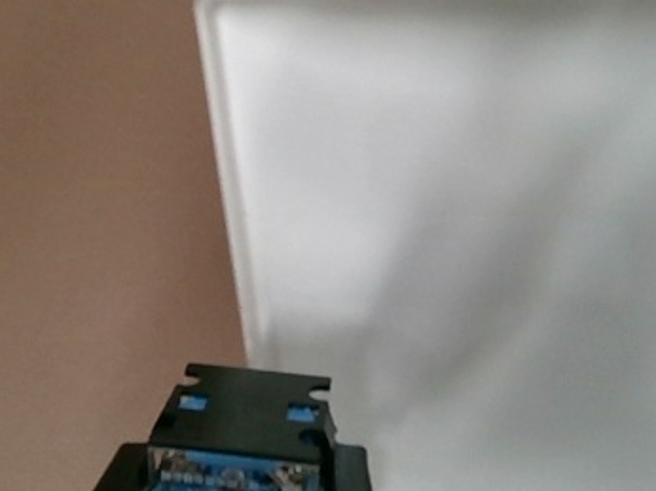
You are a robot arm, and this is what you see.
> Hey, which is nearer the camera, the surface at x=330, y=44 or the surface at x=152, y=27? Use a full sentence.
For the surface at x=330, y=44 versus the surface at x=152, y=27, closer to the camera is the surface at x=330, y=44.
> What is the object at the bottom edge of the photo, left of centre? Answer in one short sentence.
It is a black device housing, probably part of the gripper, with blue electronics showing inside.
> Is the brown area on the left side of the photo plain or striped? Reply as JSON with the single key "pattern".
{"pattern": "plain"}
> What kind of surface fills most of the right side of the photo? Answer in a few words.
A smooth white surface with soft shadows
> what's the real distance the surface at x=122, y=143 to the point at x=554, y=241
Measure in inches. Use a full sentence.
The real-world distance between the surface at x=122, y=143 and the point at x=554, y=241 is approximately 6.2 inches.
